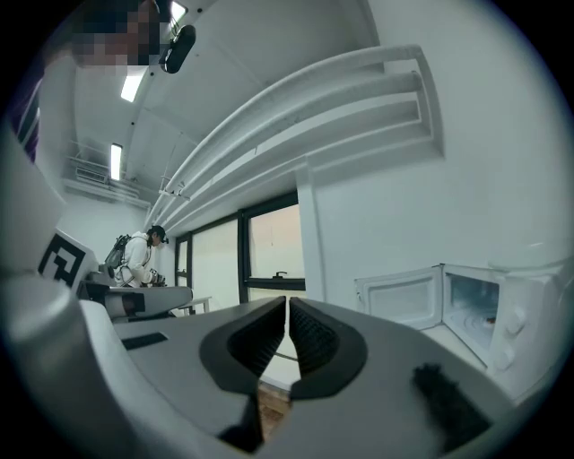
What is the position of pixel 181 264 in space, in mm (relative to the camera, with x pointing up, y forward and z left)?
(-805, 2664, 2514)

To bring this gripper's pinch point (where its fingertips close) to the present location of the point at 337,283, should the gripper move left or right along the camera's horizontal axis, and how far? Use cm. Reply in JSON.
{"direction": "right", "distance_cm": 29.6}

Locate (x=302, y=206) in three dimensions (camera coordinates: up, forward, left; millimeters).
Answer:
(158, 911, -97)

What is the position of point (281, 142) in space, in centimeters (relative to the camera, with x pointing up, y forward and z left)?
(71.1, 98.4, 5.8)

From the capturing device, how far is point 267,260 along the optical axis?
1.39 meters

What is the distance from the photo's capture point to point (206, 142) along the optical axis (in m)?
0.84

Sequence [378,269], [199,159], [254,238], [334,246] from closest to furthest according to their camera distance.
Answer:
[378,269] → [334,246] → [199,159] → [254,238]

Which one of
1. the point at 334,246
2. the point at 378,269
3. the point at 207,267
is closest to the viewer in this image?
the point at 378,269

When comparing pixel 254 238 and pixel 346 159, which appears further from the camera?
pixel 254 238

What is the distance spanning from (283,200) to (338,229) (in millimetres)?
742

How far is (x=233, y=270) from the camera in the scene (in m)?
1.61

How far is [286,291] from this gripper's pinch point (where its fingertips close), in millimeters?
1153

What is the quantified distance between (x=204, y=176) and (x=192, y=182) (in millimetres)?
214

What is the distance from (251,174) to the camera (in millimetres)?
1321

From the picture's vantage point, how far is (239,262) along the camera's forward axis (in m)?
1.51

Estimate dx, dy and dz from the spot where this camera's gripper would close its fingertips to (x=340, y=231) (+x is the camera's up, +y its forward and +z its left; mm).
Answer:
(42, 684, -321)

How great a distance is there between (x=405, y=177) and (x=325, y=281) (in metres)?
0.79

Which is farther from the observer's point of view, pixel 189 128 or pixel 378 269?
pixel 189 128

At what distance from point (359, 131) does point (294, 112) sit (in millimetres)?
492

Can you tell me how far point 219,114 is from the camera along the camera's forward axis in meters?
1.56

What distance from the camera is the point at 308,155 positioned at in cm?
102.1

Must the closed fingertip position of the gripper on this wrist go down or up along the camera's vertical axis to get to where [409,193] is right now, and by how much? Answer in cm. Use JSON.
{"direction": "up", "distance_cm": 26.0}

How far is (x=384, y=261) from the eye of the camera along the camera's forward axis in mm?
628

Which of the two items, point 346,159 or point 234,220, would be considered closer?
point 346,159

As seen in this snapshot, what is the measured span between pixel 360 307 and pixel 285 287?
0.78m

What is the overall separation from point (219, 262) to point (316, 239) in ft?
5.19

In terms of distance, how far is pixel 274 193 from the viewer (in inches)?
53.03
